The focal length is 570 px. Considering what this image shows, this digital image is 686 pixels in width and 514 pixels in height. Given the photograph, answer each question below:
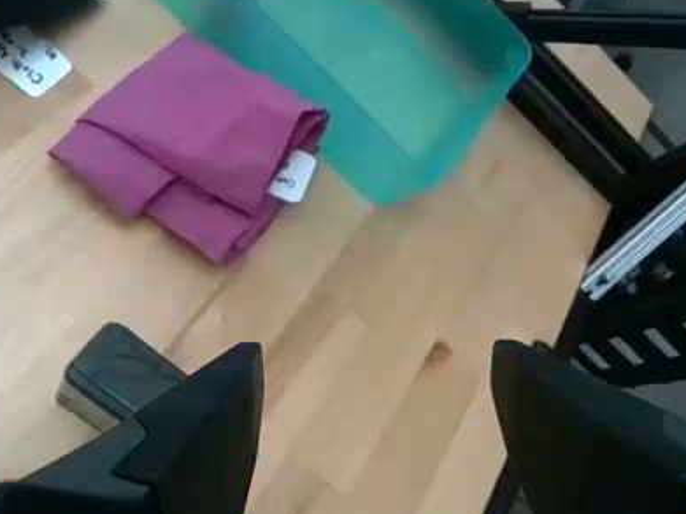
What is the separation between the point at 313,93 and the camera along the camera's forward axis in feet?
1.20

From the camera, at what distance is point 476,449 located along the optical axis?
1.301 ft

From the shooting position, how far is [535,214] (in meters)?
0.51

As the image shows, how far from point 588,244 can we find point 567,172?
0.237 feet

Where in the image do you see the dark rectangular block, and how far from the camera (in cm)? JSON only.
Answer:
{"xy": [111, 379], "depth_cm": 22.4}

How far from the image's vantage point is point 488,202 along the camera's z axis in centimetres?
48.3

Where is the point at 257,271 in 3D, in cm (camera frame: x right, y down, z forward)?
(-5.5, 0.9, 36.0)

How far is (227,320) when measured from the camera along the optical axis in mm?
341

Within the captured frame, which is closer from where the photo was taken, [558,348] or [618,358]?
[558,348]

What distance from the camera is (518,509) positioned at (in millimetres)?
396

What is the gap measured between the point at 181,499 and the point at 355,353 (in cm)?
31.4

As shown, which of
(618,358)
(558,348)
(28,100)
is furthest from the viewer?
(618,358)

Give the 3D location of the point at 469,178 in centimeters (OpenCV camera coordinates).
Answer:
(10.4, -6.5, 48.1)

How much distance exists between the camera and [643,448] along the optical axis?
65mm

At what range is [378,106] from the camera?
1.477ft

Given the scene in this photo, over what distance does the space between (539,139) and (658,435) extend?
515 millimetres

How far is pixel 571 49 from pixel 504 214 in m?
0.24

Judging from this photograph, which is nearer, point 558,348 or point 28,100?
point 28,100
